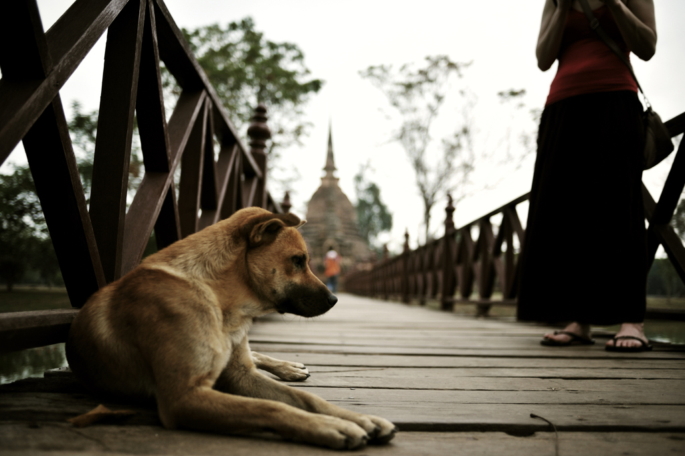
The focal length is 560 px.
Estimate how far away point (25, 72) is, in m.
1.183
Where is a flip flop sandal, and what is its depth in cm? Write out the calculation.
Pixel: (568, 343)
Edge pixels: (540, 341), (594, 339)
Span in pixels = √((594 − 540)² + (341 − 339)²) = 54 px
True span ≈ 21.4 cm
Depth = focal length × true span ÷ span in pixels = 560 × 21.4 ÷ 54 = 221.9 cm
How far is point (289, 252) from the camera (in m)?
1.453
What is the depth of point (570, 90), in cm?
210.3
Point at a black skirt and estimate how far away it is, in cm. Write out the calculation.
Pixel: (586, 215)
Edge pixels: (579, 321), (596, 93)
Span in pixels = √((596 − 579)² + (321 − 93)²) = 229 px
True span ≈ 85.8 cm
Depth = focal length × true span ÷ span in pixels = 560 × 85.8 ÷ 229 = 209.8 cm
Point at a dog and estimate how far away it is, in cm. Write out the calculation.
Pixel: (208, 334)
Edge pixels: (93, 295), (395, 427)
Span in pixels = √((395 − 93)² + (427 − 295)²) = 330 px
True span ≈ 75.8 cm
Depth = focal length × true span ÷ span in pixels = 560 × 75.8 ÷ 330 = 128.6 cm
